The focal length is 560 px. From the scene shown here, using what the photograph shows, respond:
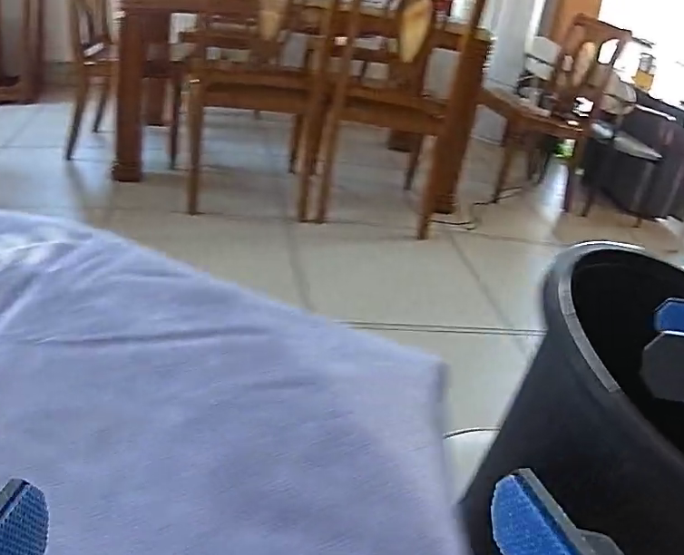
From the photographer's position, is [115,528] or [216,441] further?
[216,441]

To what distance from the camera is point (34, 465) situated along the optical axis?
0.17 m

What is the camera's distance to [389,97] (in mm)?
1858

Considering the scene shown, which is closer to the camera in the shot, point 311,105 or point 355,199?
point 311,105

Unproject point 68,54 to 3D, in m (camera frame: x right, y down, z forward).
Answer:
(-1.612, -1.406, 2.938)

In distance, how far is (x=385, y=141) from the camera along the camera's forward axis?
2928 mm

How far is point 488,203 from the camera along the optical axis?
8.195 feet

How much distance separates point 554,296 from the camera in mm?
335

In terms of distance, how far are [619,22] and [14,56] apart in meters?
4.03

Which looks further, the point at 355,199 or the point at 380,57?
the point at 355,199

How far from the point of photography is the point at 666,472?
225 mm

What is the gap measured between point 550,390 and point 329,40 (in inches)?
62.89

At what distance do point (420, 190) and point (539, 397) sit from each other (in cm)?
215.6

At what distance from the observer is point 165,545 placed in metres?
0.16

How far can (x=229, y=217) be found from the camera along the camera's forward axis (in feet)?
6.22

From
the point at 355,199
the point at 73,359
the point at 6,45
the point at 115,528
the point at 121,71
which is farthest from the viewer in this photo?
the point at 6,45

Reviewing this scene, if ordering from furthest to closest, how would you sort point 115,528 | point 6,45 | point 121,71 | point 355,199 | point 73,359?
point 6,45
point 355,199
point 121,71
point 73,359
point 115,528

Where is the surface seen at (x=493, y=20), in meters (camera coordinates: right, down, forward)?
(0.996, -1.641, 3.227)

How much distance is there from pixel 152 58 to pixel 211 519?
2083 mm

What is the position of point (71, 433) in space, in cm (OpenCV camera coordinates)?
(-10.1, 5.8, 18.7)

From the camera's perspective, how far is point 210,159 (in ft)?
7.54

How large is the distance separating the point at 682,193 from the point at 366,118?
2.31 m

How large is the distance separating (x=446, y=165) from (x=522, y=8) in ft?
5.92
